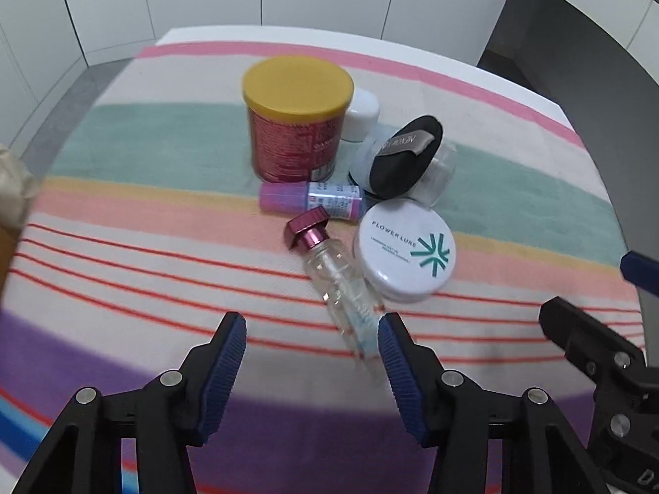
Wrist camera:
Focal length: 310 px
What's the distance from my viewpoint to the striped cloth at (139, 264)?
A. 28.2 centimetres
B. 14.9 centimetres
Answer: B. 14.9 centimetres
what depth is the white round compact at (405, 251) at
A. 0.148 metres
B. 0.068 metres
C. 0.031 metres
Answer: A. 0.148 metres
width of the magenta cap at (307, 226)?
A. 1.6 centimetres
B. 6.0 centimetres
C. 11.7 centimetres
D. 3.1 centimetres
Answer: A. 1.6 centimetres
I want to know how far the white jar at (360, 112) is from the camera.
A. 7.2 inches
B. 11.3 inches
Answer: A. 7.2 inches
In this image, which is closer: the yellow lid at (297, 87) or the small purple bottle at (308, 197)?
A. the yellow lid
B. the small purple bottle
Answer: A. the yellow lid
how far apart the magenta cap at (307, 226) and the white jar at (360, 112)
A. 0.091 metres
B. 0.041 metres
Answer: A. 0.091 metres
